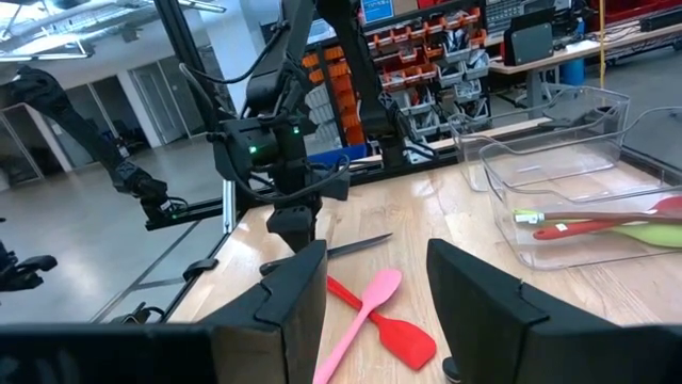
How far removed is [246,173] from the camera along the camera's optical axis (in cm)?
42.3

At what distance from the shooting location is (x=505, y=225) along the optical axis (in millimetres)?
472

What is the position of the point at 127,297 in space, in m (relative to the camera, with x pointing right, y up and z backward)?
(-1.472, -0.704, -2.332)

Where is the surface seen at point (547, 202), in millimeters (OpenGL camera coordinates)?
(305, -12, -509)

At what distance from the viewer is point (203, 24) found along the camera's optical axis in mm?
5131

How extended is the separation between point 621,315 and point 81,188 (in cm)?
653.8

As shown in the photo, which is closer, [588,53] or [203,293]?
[203,293]

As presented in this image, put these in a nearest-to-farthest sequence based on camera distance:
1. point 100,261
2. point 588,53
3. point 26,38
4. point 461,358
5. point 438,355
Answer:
point 461,358 < point 438,355 < point 588,53 < point 100,261 < point 26,38

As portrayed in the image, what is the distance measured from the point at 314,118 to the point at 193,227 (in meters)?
1.520

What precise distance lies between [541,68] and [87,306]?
3.358m

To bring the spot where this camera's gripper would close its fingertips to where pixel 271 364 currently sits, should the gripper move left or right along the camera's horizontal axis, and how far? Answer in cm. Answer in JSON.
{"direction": "left", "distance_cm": 2.1}

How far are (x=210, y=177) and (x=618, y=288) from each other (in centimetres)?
434.4

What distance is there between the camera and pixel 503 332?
64 mm

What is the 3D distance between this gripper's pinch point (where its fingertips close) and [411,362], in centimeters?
26.1

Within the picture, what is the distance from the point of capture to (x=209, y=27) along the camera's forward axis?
511.1cm

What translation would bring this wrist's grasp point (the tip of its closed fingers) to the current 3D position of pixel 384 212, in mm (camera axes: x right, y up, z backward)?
(64, -15, -510)

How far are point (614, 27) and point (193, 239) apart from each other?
3390 millimetres

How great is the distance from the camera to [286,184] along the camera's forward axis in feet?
1.571

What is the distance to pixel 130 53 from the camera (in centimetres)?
507.8

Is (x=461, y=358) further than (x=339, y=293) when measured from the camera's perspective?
No

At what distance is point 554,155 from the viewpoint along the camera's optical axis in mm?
636

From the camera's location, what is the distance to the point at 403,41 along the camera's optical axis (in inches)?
86.54

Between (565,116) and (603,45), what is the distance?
171.8 centimetres

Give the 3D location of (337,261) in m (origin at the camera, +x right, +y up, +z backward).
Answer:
(-0.008, -0.101, -0.516)

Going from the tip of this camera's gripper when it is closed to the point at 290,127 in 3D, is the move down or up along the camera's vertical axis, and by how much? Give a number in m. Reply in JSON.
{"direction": "up", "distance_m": 0.107}

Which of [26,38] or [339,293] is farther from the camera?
[26,38]

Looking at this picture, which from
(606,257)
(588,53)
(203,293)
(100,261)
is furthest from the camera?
(100,261)
